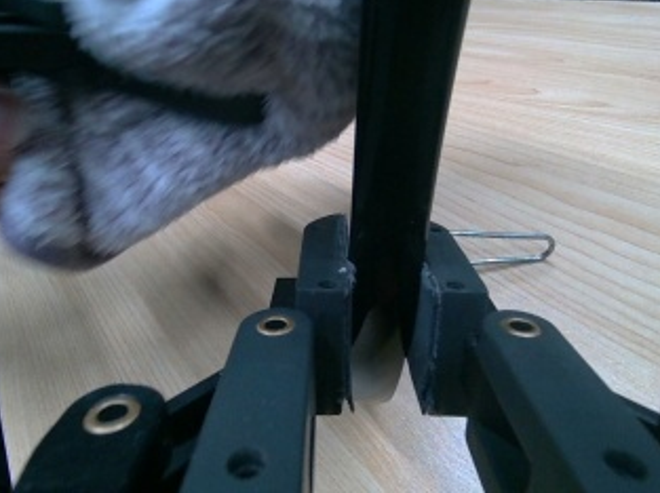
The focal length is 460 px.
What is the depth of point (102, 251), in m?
0.132
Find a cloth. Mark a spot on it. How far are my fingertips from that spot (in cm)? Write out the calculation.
Where the fingertips would meet: at (370, 275), depth: about 11.2 cm
Cloth: at (123, 161), depth: about 11.8 cm
Forward = object depth - fingertip depth = 11.8 - 11.2 = 0.6 cm
Right of the fingertips: about -6.3 cm
Down from the fingertips: about -2.9 cm
Straight-line distance = sqrt(forward^2 + right^2 + down^2) = sqrt(0.6^2 + (-6.3)^2 + (-2.9)^2) = 7.0 cm
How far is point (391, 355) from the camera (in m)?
0.097
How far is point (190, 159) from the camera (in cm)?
11.4
